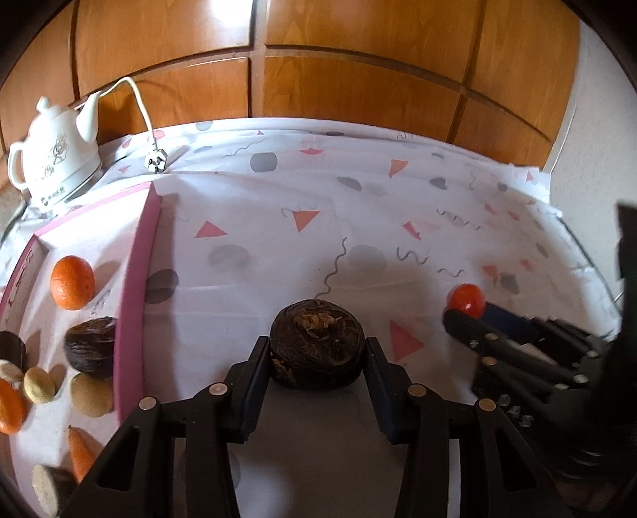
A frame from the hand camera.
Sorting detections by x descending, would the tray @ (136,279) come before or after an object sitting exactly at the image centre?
after

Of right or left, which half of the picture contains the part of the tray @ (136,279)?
left

